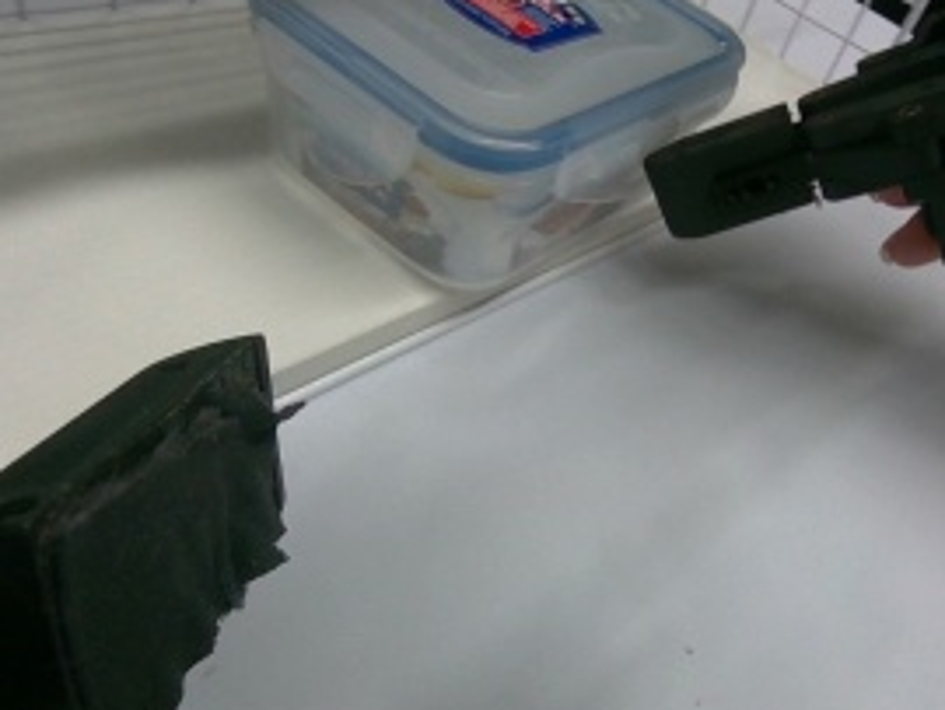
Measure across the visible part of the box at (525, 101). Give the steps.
Physical span ≈ 12.9 cm
Edges: (274, 134), (736, 75)
Span in pixels = √((736 - 274)² + (134 - 75)²) = 466 px
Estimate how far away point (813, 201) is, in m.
0.19
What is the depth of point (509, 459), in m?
0.19
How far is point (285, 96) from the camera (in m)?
0.19
